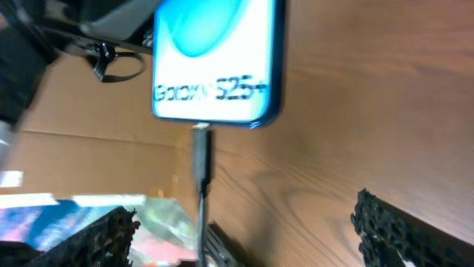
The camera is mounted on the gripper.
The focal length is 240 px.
Shift needed to aim at the phone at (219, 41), excluding any forward motion? A rough figure will do. 5 mm left; 65 mm up.
If the hand keeps moving straight where it points, how far until the fingertips are level with the phone? A rough figure will do. About 18 mm.
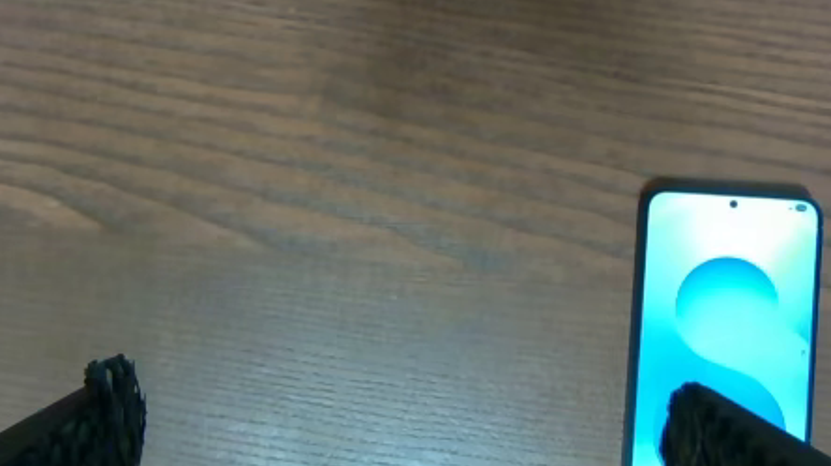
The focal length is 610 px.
If the hand keeps moving straight where it points, how far until the fingertips are level with the phone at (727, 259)? A rough figure will do. About 151 mm.
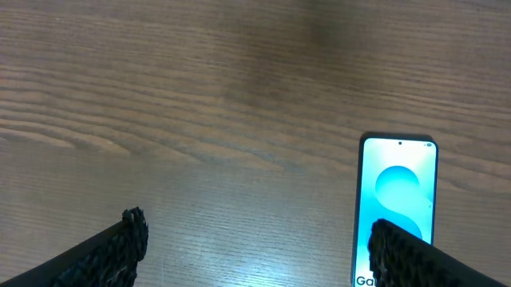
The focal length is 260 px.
If the hand keeps moving straight where it points, how far until the fingertips are level with the phone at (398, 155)? A rough figure will do. About 156 mm.
